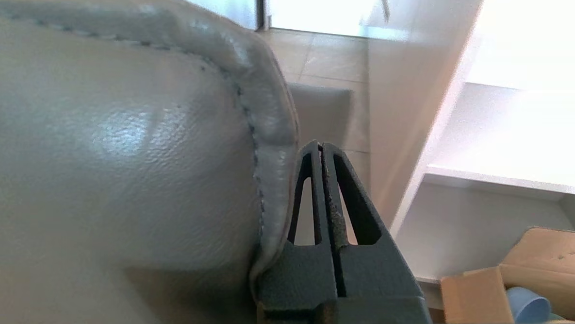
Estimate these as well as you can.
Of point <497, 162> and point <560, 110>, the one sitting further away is point <560, 110>.
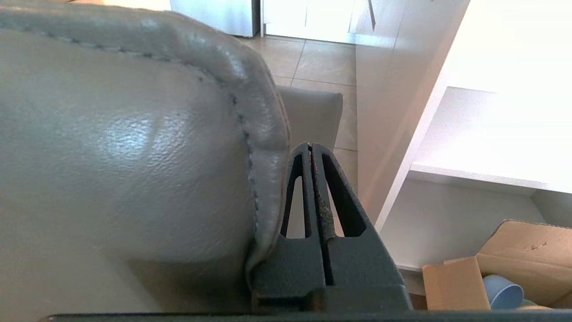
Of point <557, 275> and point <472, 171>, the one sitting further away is point <557, 275>.
